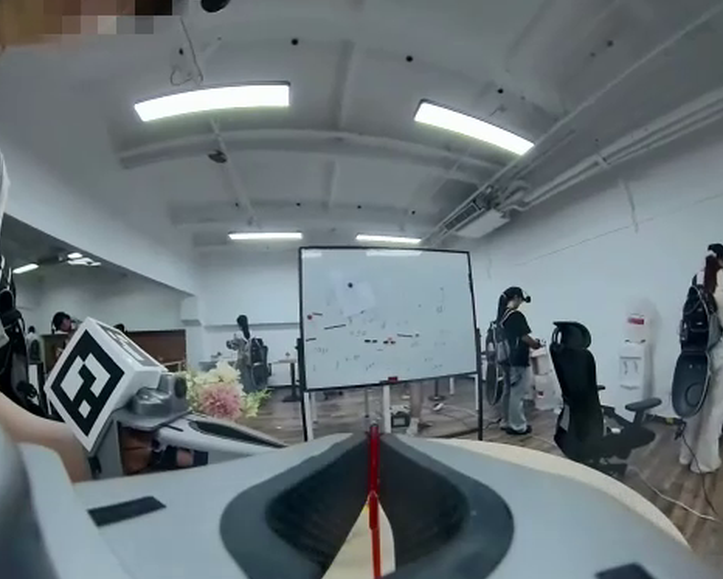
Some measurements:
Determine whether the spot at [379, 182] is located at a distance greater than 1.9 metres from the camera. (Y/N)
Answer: Y.
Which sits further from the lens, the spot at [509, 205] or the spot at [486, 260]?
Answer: The spot at [486, 260].
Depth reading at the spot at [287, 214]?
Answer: 3.95 metres.
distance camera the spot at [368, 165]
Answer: 3.10 metres.
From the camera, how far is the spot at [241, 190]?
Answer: 3.09 metres.
